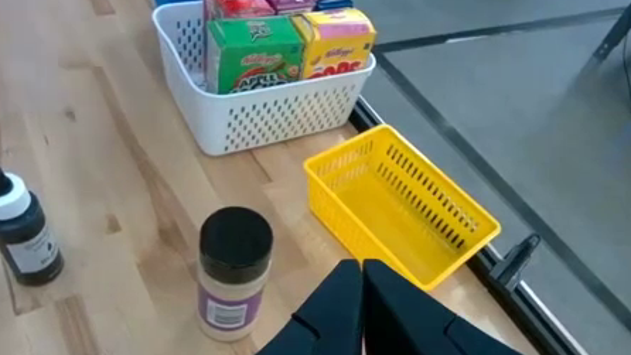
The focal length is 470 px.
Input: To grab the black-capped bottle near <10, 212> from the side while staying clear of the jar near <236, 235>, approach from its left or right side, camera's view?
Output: left
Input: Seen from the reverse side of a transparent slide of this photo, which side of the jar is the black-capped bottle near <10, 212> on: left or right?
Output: right
